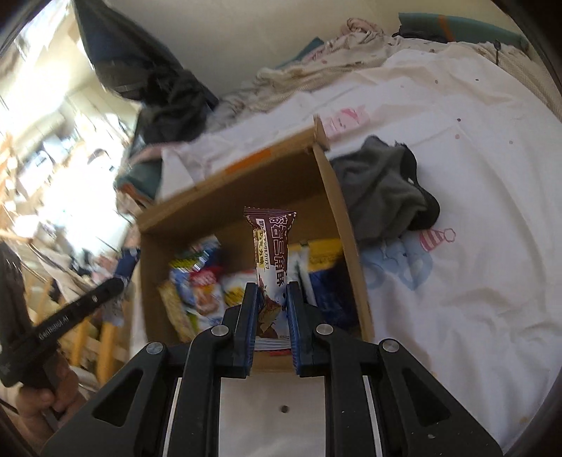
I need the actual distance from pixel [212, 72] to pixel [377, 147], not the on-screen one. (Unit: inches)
Approximately 59.9 inches.
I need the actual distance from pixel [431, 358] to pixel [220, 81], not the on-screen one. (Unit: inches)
Approximately 68.8 inches.
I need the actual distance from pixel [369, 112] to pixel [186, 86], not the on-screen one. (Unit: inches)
Approximately 31.1 inches.
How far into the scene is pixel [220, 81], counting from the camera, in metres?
Approximately 1.261 metres.
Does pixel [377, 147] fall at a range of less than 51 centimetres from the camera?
Yes.
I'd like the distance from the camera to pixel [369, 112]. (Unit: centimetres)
Approximately 37.3 centimetres.
